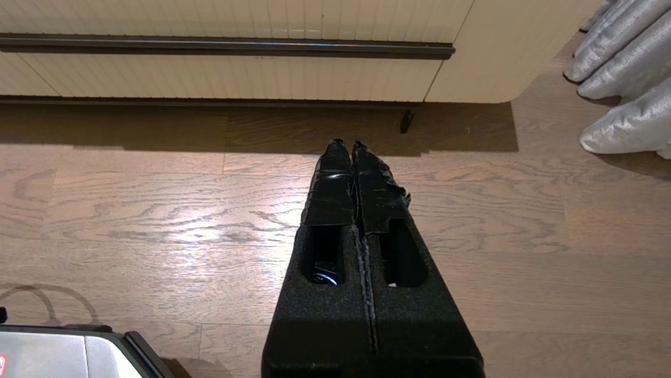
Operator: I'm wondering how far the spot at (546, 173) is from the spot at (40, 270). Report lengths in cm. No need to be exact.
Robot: 91cm
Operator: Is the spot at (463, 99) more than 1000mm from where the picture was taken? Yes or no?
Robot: no
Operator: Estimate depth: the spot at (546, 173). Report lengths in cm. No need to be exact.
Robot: 78cm
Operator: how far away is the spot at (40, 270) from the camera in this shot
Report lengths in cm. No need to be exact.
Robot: 67cm
